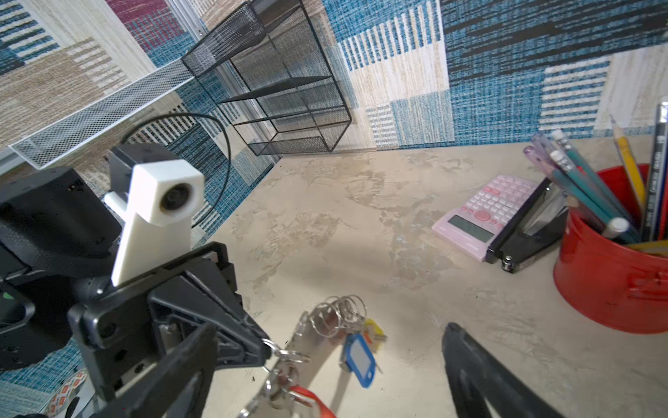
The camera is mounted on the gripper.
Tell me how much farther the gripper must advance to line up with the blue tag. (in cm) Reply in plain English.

Around 5.2 cm to go.

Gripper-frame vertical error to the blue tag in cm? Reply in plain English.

Go 8.3 cm down.

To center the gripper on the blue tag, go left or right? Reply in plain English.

From what I can see, right.

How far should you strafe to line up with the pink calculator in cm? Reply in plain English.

21.2 cm right to line up with the pink calculator.

